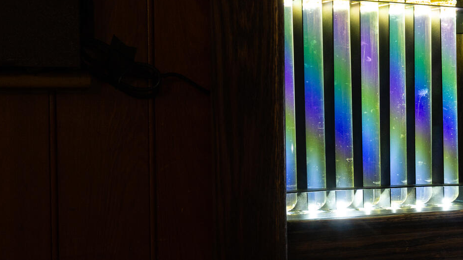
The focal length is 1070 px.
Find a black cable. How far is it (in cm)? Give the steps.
Position in the image: (126, 68)
Endpoints: (81, 52), (208, 94)
Size in the image = √((208 - 81)² + (94 - 52)²) = 134 px
Actual size ≈ 10.8 cm
Distance = focal length · actual size / size in the image = 1070 · 10.8 / 134 = 86.2 cm
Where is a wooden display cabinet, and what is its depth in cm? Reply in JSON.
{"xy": [375, 235], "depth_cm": 83.7}
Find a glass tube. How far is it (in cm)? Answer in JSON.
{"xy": [290, 104], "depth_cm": 82.7}
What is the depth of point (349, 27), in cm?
85.5
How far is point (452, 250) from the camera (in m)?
0.870
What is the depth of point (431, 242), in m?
0.859
